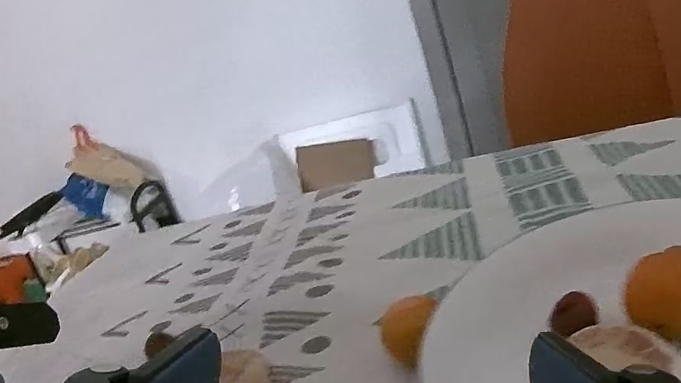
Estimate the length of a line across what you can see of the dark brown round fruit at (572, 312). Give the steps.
Physical size ≈ 2.4 cm
Opposite edges: (549, 323), (594, 303)
Apparent size = √((594 − 549)² + (323 − 303)²) = 49 px
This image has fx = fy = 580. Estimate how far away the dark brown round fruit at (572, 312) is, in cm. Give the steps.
Distance = focal length × physical size / apparent size = 580 × 2.4 / 49 = 28.4 cm
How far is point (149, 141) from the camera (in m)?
1.98
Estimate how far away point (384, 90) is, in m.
1.79
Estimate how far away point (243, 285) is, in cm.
43.7
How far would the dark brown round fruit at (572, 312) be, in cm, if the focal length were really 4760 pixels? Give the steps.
Distance = focal length × physical size / apparent size = 4760 × 2.4 / 49 = 233.1 cm
